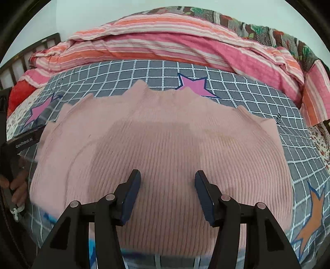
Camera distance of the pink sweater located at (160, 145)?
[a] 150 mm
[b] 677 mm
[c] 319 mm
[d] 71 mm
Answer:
[a]
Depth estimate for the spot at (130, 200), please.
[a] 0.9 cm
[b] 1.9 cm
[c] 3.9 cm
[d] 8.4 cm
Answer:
[d]
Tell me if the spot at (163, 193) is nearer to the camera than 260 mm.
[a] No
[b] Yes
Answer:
[b]
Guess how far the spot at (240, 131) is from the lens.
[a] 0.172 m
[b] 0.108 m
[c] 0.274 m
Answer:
[a]
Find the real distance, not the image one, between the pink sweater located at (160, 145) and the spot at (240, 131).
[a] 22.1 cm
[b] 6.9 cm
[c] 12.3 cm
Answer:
[c]
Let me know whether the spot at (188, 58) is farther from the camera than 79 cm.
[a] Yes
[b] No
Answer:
[b]
